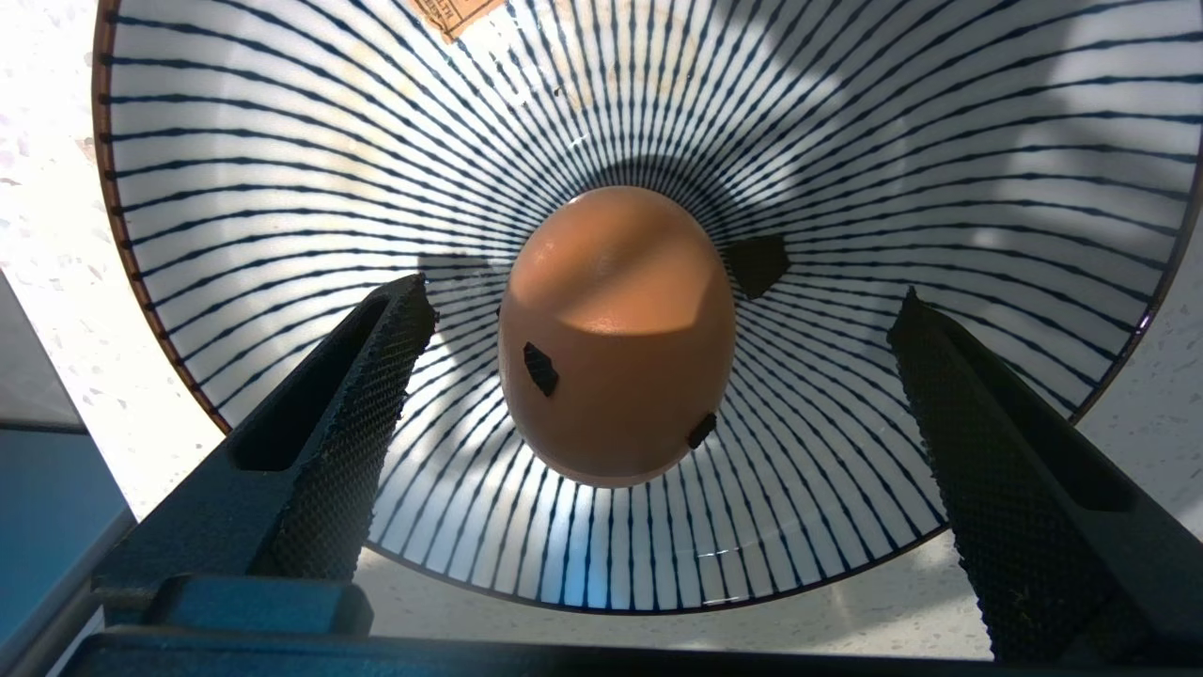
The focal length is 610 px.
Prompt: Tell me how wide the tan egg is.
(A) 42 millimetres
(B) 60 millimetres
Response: (A) 42 millimetres

